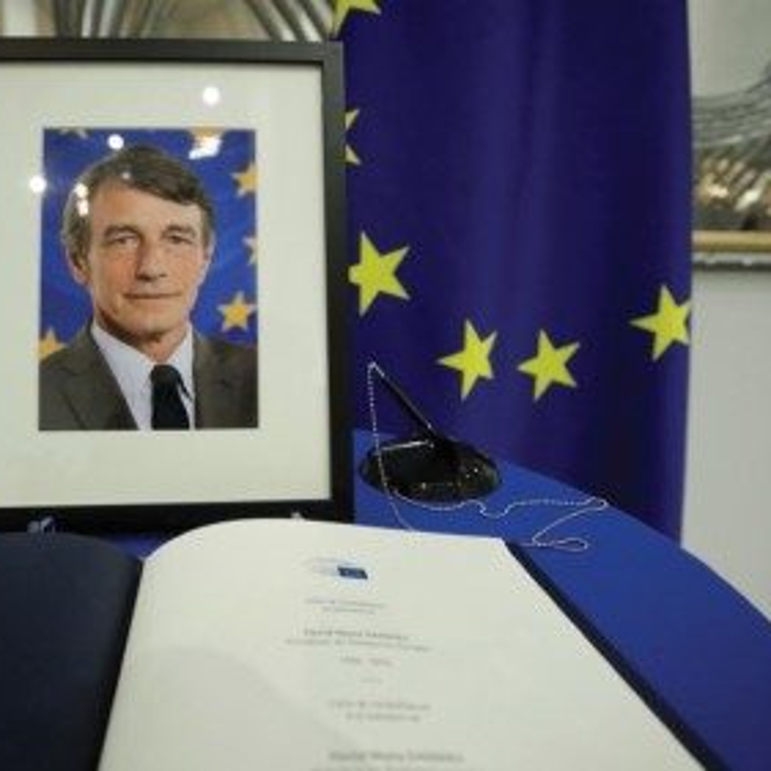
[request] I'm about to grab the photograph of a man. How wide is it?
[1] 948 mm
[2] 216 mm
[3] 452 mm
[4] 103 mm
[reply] 2
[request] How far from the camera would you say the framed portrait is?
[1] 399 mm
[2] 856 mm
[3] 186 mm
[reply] 2
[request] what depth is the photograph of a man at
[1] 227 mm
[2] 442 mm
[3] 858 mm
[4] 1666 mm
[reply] 3
